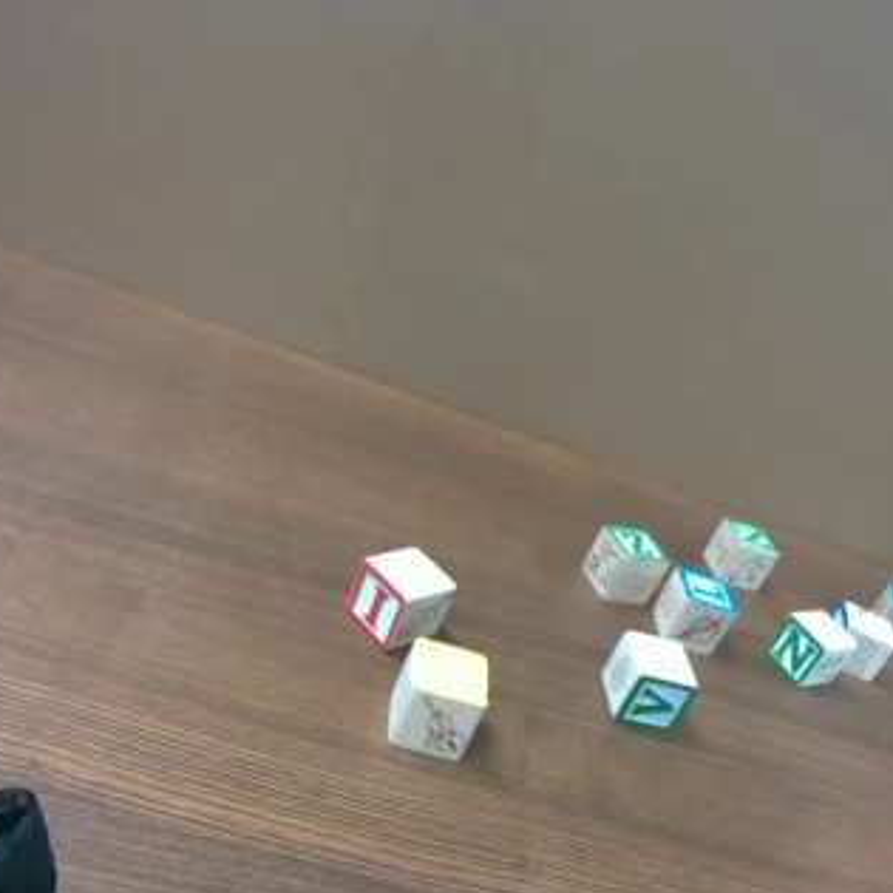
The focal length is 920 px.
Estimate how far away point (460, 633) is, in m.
0.420
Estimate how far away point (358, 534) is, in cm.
45.7
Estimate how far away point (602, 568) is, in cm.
49.6
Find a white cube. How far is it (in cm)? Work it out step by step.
Position in the image: (435, 704)
Edges: (423, 753), (455, 647)
Span in the image = √((455 - 423)² + (753 - 647)²) = 111 px
Physical span ≈ 4.1 cm
Distance = focal length · physical span / span in the image = 920 · 4.1 / 111 = 34.0 cm
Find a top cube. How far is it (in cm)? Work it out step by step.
Position in the image: (738, 554)
Edges: (712, 536), (771, 571)
Span in the image = √((771 - 712)² + (571 - 536)²) = 69 px
Physical span ≈ 4.1 cm
Distance = focal length · physical span / span in the image = 920 · 4.1 / 69 = 54.7 cm
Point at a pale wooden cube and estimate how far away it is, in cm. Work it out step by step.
Position in the image: (398, 605)
Edges: (364, 631), (433, 563)
Span in the image = √((433 - 364)² + (631 - 563)²) = 97 px
Physical span ≈ 4.1 cm
Distance = focal length · physical span / span in the image = 920 · 4.1 / 97 = 38.9 cm
